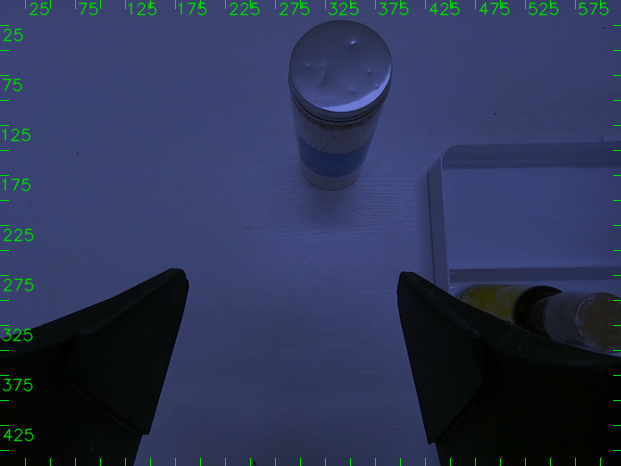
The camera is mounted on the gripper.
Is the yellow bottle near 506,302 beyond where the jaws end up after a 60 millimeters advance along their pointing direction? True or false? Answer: False
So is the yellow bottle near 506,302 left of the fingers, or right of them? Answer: Right
